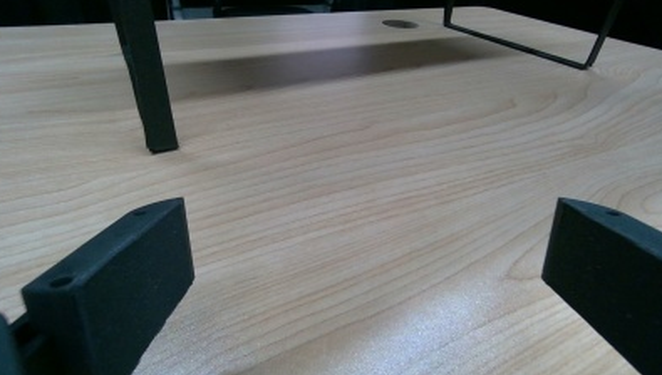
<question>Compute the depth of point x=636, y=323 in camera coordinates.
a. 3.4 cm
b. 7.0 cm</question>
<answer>b.</answer>
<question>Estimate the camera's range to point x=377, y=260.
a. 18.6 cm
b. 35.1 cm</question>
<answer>a.</answer>
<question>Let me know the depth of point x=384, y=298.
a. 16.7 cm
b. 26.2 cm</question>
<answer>a.</answer>
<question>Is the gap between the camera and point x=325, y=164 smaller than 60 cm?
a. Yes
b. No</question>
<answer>a.</answer>
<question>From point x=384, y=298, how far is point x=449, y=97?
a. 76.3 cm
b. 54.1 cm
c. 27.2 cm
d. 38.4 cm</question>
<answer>c.</answer>
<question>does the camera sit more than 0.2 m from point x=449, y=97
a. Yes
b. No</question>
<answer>a.</answer>
